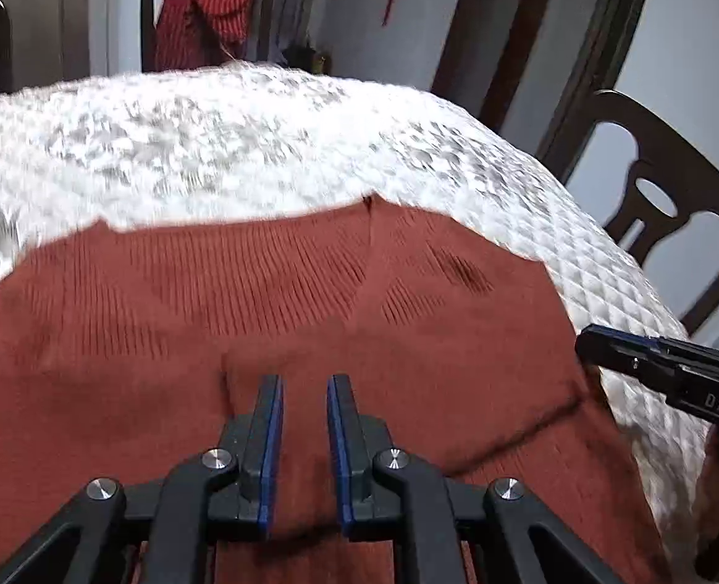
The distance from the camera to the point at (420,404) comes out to 173 millimetres.
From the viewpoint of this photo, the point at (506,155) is 486 millimetres away.
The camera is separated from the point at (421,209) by 287 millimetres.
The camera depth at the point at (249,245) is 215 millimetres.
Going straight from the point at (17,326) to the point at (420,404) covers 200 millimetres.
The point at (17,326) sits 127 millimetres from the camera.
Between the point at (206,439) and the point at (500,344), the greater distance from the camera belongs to the point at (500,344).
